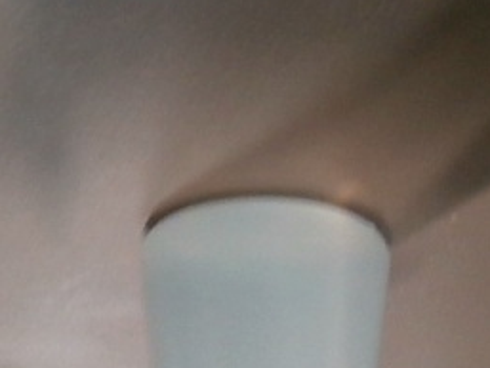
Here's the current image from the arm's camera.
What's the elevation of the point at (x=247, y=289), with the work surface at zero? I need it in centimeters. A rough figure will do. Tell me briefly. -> It's 2 centimetres up.
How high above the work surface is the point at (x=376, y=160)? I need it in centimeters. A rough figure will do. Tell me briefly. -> Its height is 0 centimetres.
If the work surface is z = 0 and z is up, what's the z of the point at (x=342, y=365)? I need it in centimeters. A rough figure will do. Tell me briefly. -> Its height is 4 centimetres.
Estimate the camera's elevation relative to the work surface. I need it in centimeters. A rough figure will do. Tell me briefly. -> It's 8 centimetres up.
